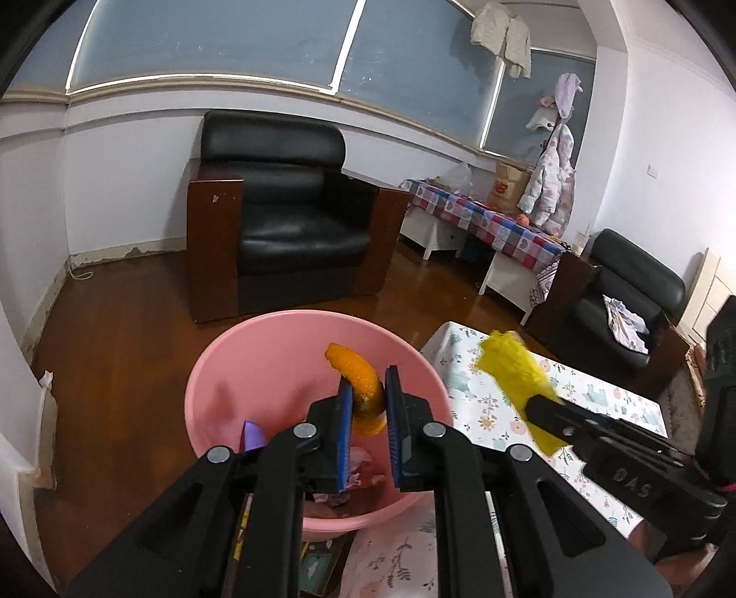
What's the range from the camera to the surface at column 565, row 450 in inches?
I'd say 9.6 inches.
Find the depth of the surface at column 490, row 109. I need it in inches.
I'd say 78.9 inches.
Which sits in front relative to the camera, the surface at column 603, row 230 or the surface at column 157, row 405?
Should be the surface at column 157, row 405.
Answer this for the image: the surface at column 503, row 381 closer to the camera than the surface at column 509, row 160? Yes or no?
yes
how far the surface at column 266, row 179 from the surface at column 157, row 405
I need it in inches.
About 41.3 inches apart.
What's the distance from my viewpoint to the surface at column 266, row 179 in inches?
46.3 inches.
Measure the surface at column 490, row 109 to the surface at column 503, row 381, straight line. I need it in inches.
Somewhere around 110.5 inches.
